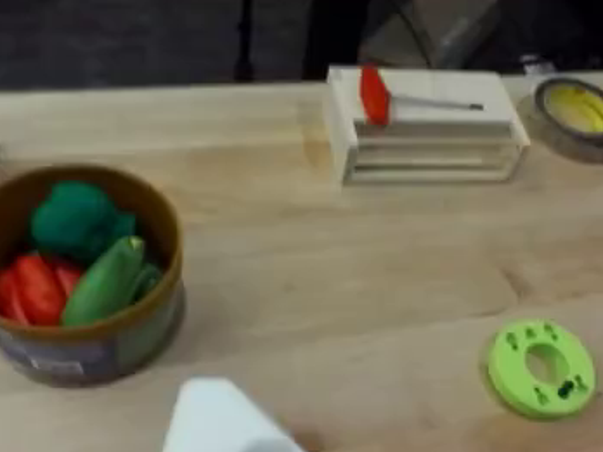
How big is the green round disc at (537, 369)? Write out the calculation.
True size ≈ 9.0 cm
Edges: (487, 369), (593, 369)
Size in the image = 593 − 487 = 106 px
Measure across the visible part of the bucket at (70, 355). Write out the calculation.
True size ≈ 15.1 cm
Edges: (61, 167), (72, 385)
Size in the image = √((72 − 61)² + (385 − 167)²) = 218 px
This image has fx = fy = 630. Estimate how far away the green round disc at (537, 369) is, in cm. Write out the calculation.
Distance from the camera = focal length × true size ÷ size in the image = 630 × 9.0 ÷ 106 = 53.5 cm
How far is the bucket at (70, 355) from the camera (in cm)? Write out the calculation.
Distance from the camera = focal length × true size ÷ size in the image = 630 × 15.1 ÷ 218 = 43.6 cm
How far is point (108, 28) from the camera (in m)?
2.01
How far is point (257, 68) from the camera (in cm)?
200.6
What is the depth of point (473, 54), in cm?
227.2
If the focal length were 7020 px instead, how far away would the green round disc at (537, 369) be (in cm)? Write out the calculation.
Distance from the camera = focal length × true size ÷ size in the image = 7020 × 9.0 ÷ 106 = 596.0 cm
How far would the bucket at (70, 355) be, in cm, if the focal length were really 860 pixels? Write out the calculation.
Distance from the camera = focal length × true size ÷ size in the image = 860 × 15.1 ÷ 218 = 59.6 cm
